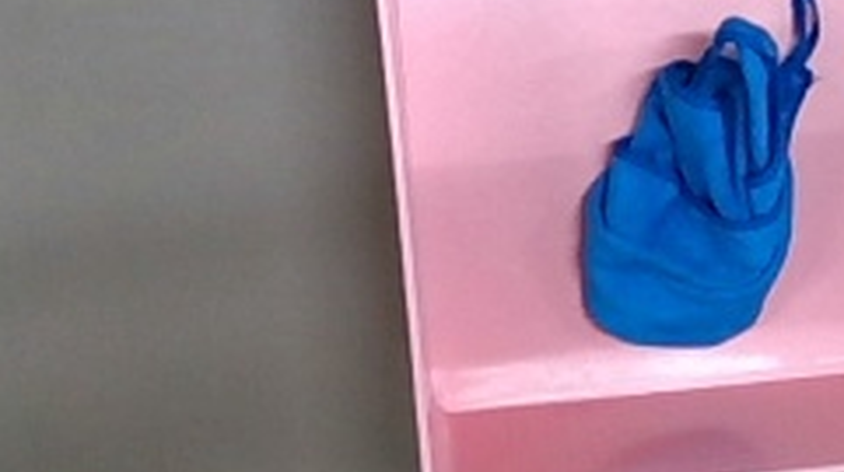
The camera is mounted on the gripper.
I'd like the real length of the wad, please. (Unit: centimeters) Digits only. 14.2
How wide does the hand have to open to take the wad in centimeters? Digits only. 7.7
Estimate how far from the lens the wad is. (Unit: centimeters) Digits only. 60.0
